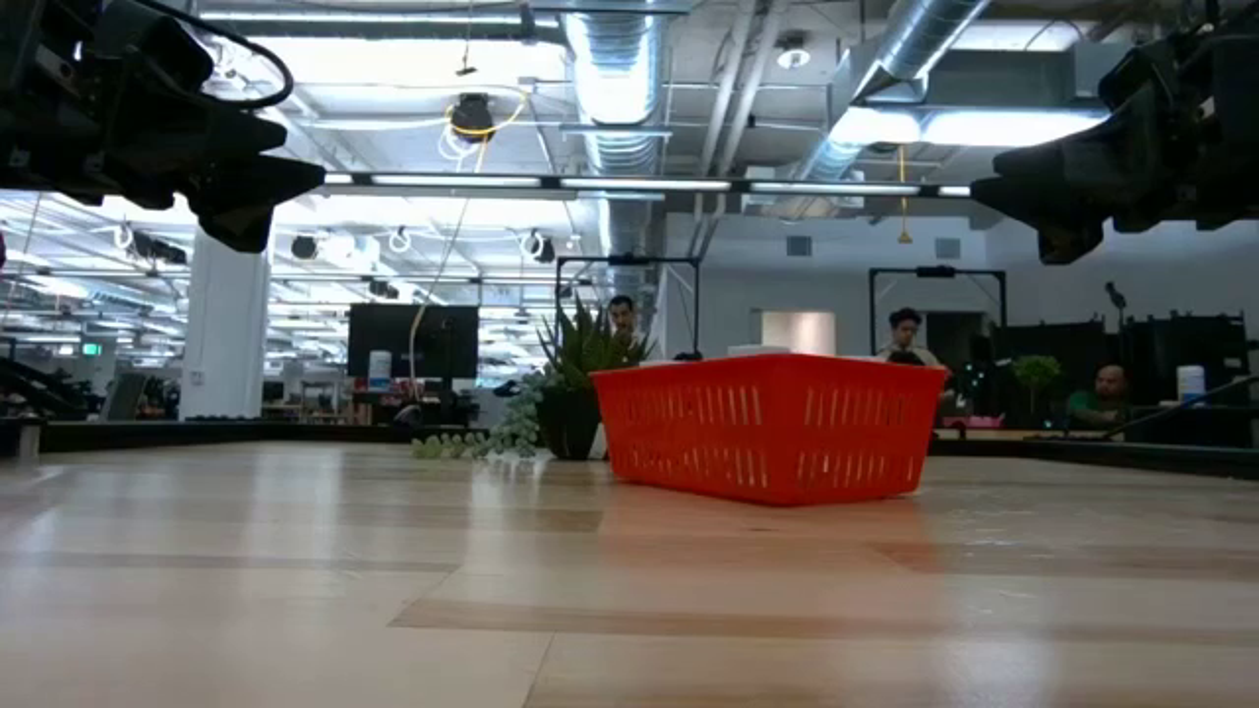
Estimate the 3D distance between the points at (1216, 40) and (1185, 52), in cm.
1.3
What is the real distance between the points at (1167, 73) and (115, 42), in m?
0.605
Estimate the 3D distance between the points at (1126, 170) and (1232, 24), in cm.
9.6
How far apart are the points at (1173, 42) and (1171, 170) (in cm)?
9.7
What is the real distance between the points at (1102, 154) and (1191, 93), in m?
0.064
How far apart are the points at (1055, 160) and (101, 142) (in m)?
0.509
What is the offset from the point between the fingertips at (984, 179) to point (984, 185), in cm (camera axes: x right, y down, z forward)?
0.9, -0.1, 1.6
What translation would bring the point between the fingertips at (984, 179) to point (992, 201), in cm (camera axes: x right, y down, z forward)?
1.3, 1.0, 1.4
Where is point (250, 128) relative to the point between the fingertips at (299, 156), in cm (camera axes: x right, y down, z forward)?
-1.3, -0.7, -2.6
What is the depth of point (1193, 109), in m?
0.367
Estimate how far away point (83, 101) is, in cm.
31.6
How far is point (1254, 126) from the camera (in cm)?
30.1
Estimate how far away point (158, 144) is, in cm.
32.9
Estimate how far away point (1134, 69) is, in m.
0.396
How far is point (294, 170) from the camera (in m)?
0.389
